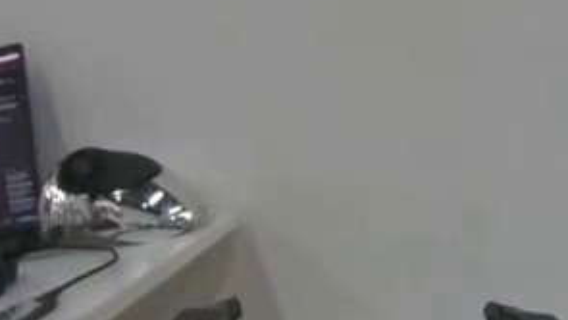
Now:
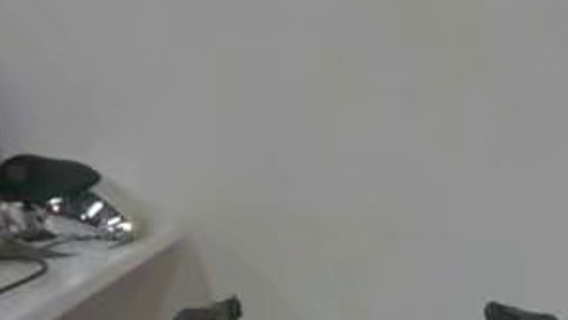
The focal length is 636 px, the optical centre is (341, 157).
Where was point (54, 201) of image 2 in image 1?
[118, 192]
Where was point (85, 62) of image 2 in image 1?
[142, 57]
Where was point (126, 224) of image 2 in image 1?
[186, 213]
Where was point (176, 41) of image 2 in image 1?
[229, 34]
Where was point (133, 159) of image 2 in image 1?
[191, 149]
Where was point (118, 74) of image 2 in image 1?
[174, 67]
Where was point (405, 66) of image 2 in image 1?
[456, 53]
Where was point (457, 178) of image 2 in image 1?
[509, 163]
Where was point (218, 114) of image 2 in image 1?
[272, 105]
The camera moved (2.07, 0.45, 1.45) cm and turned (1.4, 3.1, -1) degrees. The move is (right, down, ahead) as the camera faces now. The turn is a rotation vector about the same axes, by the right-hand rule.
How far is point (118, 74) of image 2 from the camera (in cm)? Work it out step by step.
Match in image 1: (174, 67)
Lens distortion: small
With the camera's turn undone = (174, 67) rotated by (-1.4, -3.1, 1) degrees = (139, 78)
Shift in x = 139 - 118 = 21 px
Pixels from centre = 139 - 341 = -202 px
Depth = (focal length * move right - pixels from centre * move ahead) / shift = (636 * 2.07 - (-202) * 1.45) / 21 = (1316.52 - (-292.9)) / 21 = 1609.42 / 21 = 76.6 cm
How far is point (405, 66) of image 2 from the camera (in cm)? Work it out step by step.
Match in image 1: (456, 53)
Lens distortion: small
With the camera's turn undone = (456, 53) rotated by (-1.4, -3.1, 1) degrees = (422, 71)
Shift in x = 422 - 405 = 17 px
Pixels from centre = 422 - 341 = 81 px
Depth = (focal length * move right - pixels from centre * move ahead) / shift = (636 * 2.07 - 81 * 1.45) / 17 = (1316.52 - 117.45) / 17 = 1199.07 / 17 = 70.5 cm
